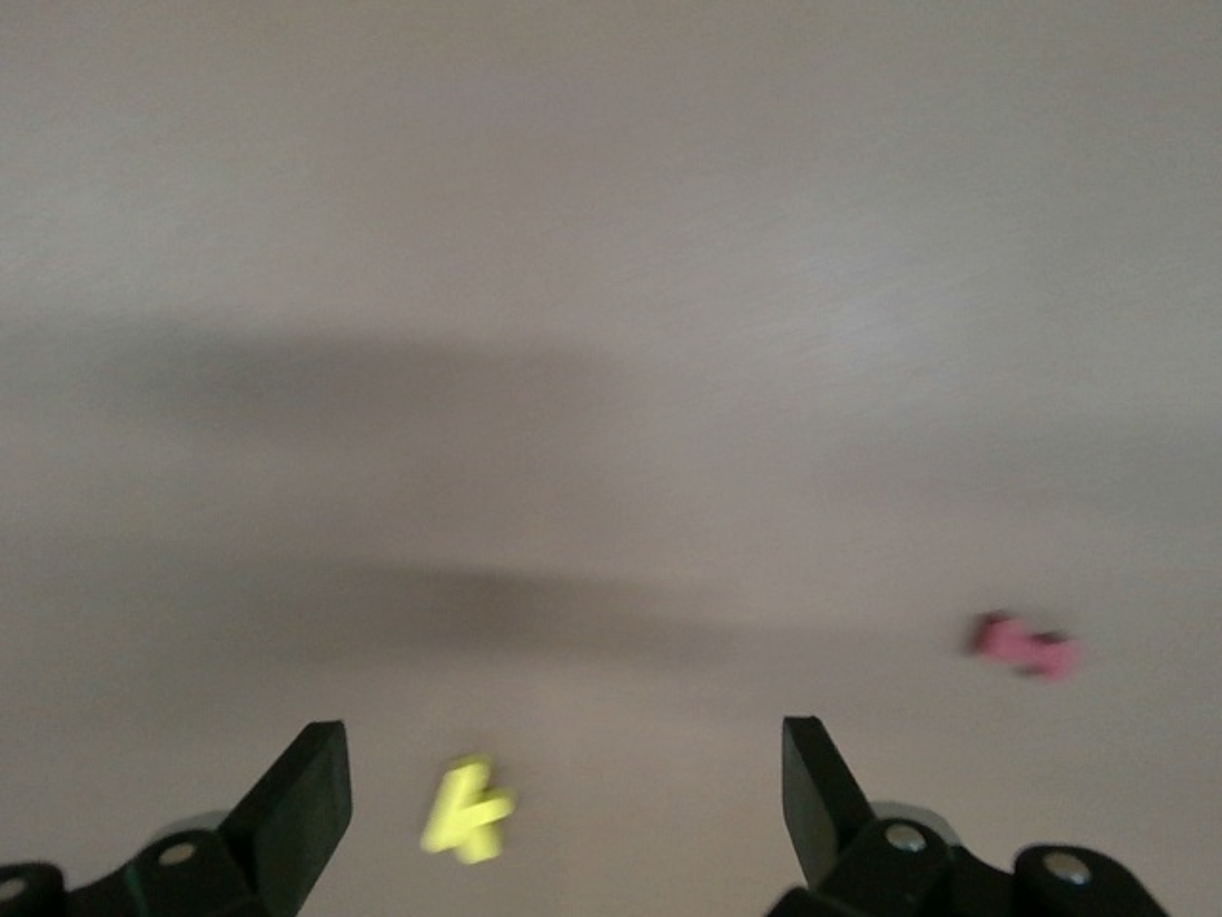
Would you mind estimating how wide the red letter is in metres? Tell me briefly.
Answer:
Edge to edge, the red letter spans 0.018m.
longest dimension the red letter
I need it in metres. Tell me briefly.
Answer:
The estimate for the length of the red letter is 0.041m.
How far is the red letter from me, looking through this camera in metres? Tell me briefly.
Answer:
From the viewpoint of this photo, the red letter is 0.263m away.
